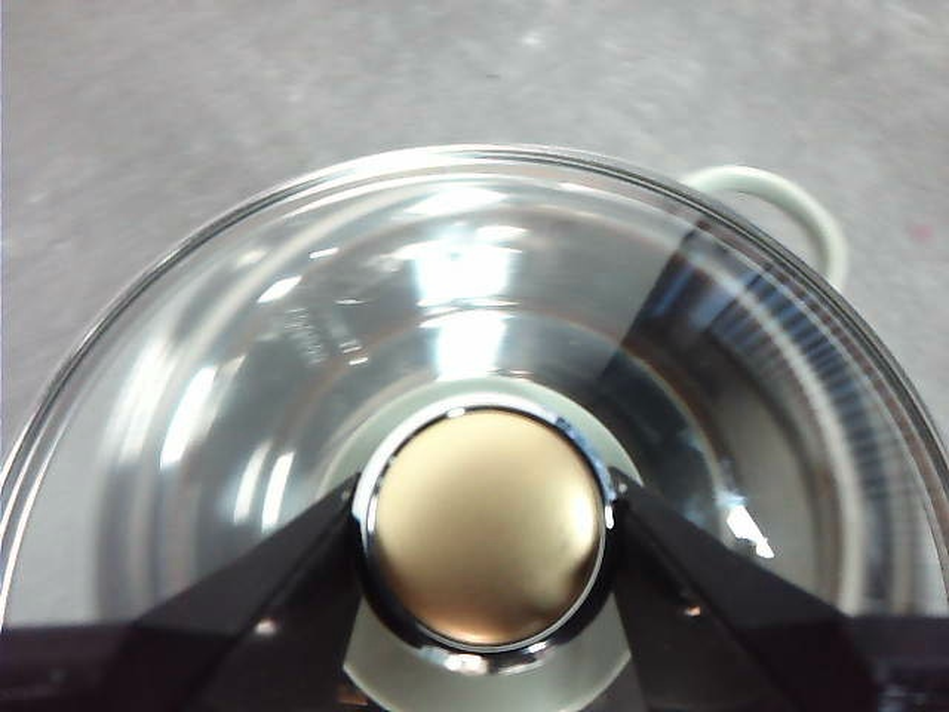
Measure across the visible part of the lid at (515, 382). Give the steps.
True size ≈ 20.5 cm
Edge pixels: (50, 389), (903, 377)
Size in the image = √((903 - 50)² + (389 - 377)²) = 853 px
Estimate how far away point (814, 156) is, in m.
0.42
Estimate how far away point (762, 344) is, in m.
0.18
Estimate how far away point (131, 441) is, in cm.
17.4
